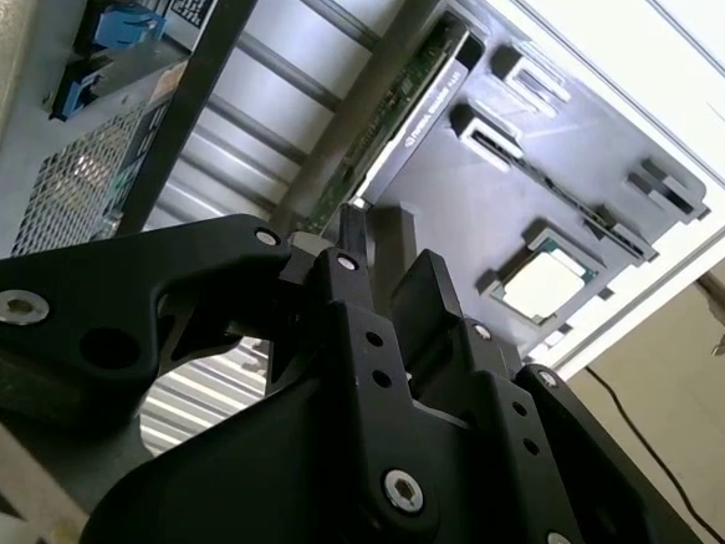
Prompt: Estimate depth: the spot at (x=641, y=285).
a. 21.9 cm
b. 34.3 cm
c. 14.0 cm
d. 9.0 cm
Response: b.

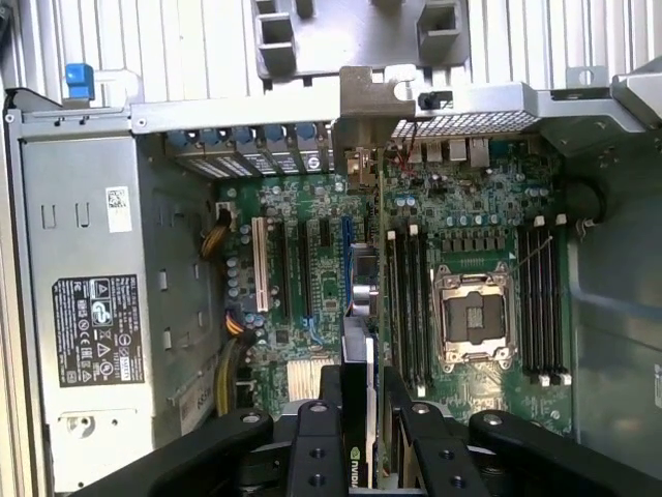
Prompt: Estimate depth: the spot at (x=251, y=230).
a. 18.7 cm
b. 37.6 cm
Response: b.

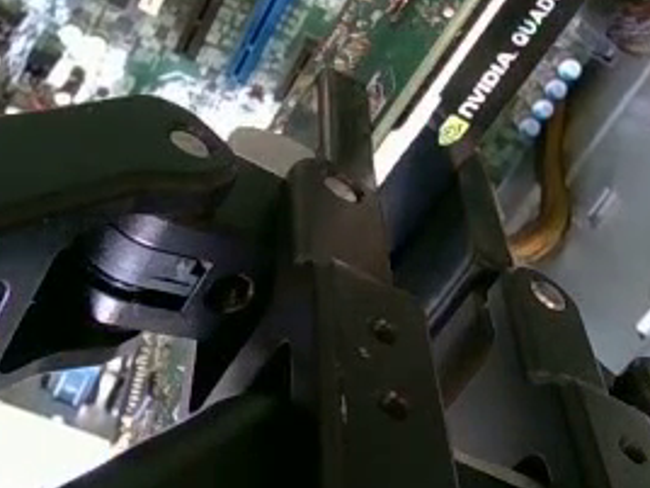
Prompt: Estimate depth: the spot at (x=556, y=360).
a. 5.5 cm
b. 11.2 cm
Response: b.

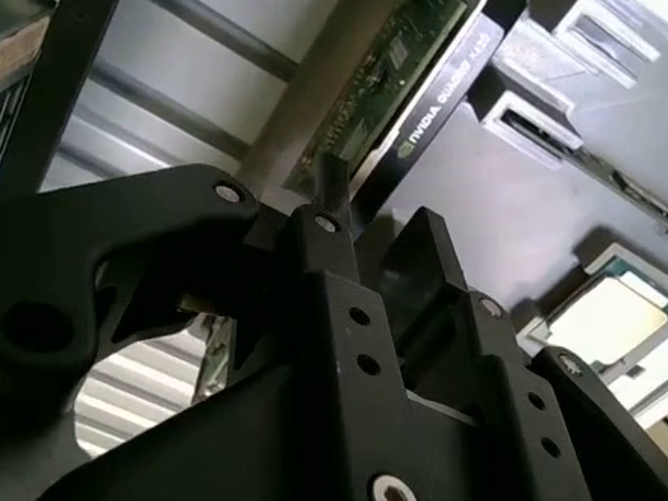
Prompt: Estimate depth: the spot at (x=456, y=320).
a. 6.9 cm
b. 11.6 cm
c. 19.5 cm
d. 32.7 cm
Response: b.

